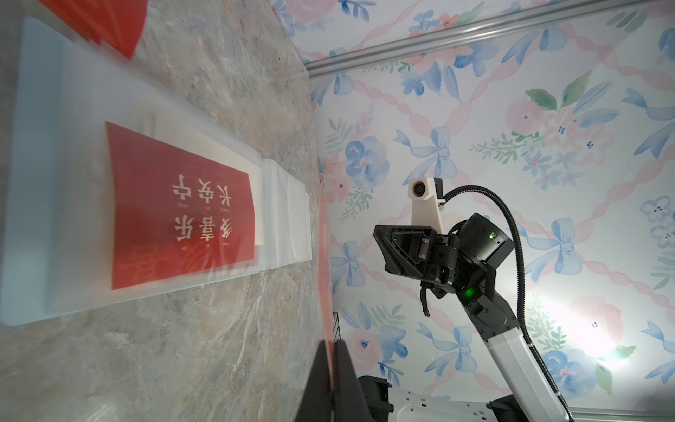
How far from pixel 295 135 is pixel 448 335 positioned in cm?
70.1

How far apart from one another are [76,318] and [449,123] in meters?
0.788

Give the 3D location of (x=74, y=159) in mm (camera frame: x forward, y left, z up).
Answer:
(128, 140, 28)

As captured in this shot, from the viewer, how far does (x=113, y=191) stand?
134mm

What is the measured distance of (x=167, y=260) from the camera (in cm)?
16.4

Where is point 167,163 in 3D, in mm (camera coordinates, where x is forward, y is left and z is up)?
(172, 120, 35)

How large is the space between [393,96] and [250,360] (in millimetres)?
707

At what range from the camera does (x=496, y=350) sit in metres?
0.361

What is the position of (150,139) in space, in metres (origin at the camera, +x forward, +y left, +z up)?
(0.162, 0.125, 0.049)

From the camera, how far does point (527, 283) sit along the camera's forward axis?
66.0 cm

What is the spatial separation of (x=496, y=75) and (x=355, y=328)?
0.821m

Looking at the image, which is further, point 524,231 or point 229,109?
point 524,231

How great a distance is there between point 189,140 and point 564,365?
3.316 ft

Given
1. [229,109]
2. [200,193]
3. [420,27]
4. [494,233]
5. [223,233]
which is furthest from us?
[420,27]

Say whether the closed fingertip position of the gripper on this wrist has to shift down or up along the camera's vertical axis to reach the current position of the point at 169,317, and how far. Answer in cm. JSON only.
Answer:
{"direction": "down", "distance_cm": 2.5}

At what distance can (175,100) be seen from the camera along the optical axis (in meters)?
0.187

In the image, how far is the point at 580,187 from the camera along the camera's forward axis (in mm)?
621

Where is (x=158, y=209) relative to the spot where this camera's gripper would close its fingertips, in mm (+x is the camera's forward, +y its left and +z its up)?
(64, 118, 54)

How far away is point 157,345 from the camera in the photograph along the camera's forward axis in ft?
0.568

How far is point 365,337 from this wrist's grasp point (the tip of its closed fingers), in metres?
0.767

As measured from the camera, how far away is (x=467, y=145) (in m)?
0.673

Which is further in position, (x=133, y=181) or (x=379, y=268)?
(x=379, y=268)

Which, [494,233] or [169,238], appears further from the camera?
[494,233]

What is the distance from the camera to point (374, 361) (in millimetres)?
783

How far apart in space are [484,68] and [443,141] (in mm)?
211

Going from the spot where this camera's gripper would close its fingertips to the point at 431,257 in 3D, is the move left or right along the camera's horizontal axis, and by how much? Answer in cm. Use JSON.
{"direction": "right", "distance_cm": 13.4}

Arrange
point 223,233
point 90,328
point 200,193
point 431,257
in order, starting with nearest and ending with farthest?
point 90,328 < point 200,193 < point 223,233 < point 431,257
